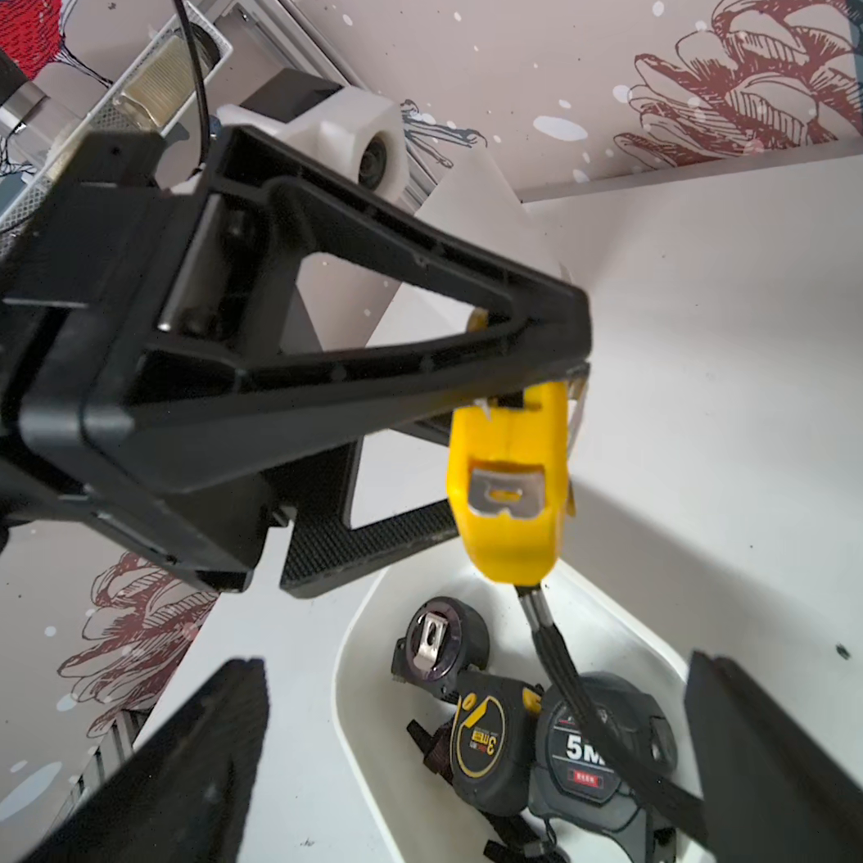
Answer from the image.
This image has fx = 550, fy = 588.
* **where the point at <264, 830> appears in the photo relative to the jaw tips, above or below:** below
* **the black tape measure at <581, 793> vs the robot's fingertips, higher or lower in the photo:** lower
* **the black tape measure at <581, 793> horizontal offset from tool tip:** right by 52 millimeters
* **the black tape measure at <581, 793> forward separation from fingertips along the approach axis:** 91 millimeters
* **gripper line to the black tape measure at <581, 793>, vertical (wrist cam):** down by 202 millimeters
